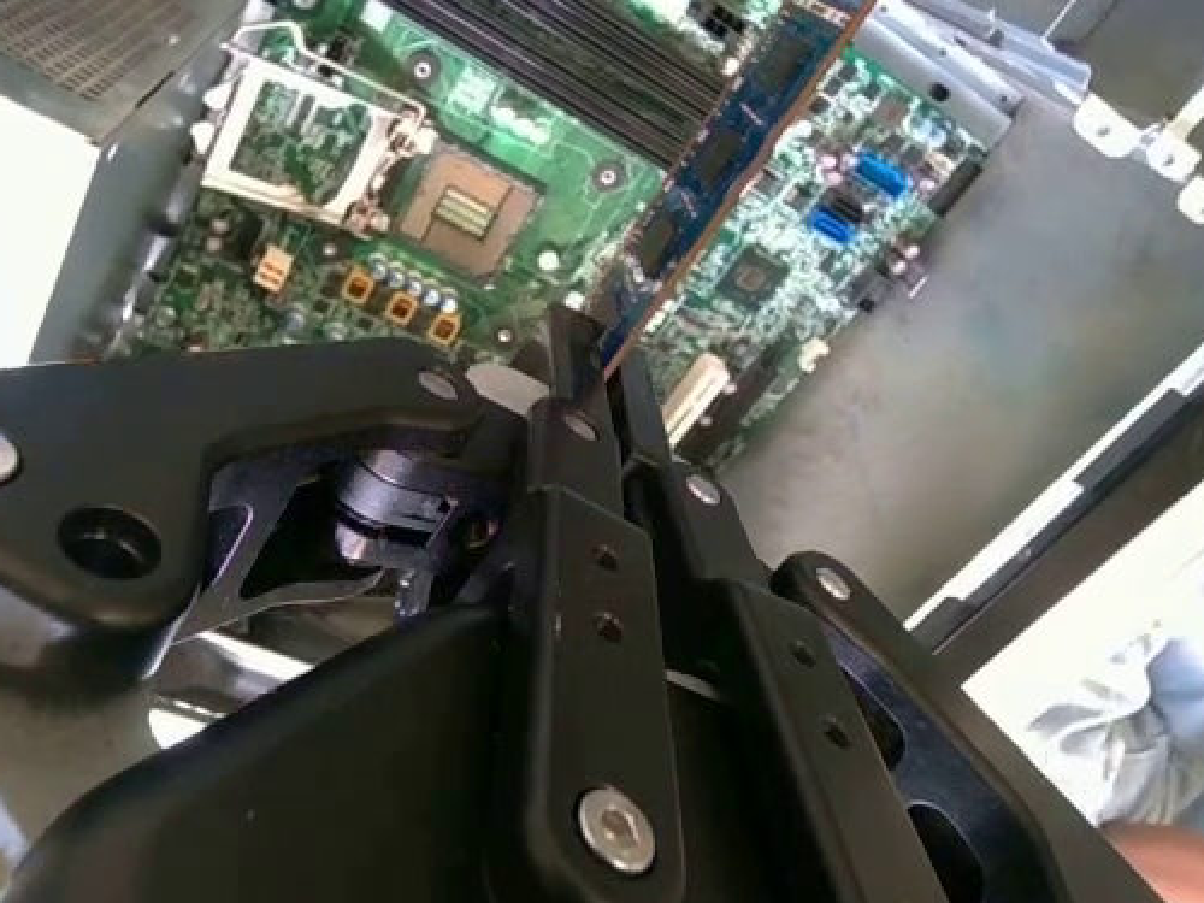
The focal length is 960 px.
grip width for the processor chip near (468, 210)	1.6 inches
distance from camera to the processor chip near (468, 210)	13.7 inches
